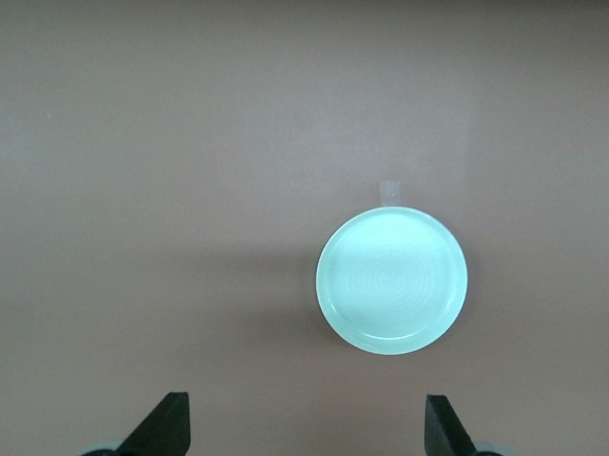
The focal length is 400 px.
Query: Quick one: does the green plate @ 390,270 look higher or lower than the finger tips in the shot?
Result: Higher.
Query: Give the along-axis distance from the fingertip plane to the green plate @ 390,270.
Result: Roughly 0.334 m.
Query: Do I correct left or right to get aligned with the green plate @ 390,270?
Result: Right.
